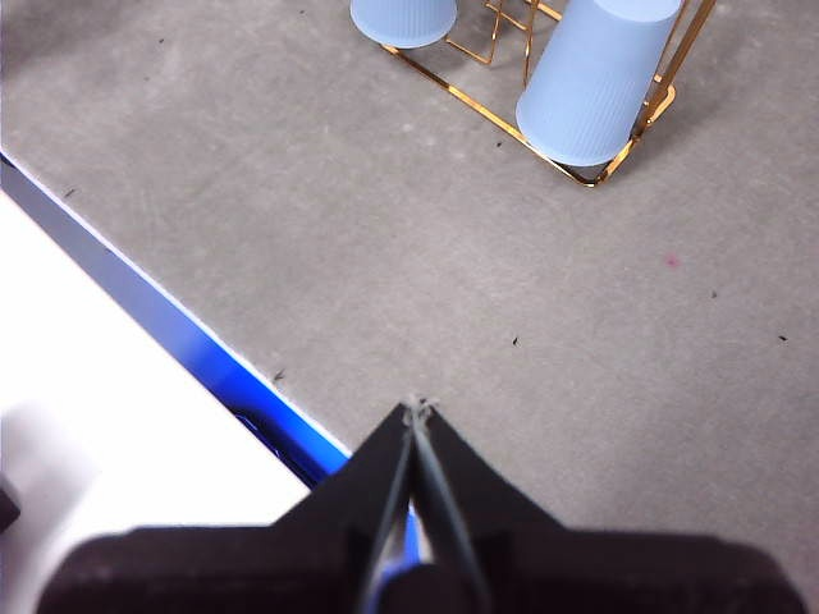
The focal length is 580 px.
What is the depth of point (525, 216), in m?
0.430
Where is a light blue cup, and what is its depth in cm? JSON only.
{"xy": [581, 101], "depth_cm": 35.9}
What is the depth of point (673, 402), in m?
0.380
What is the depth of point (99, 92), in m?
0.459
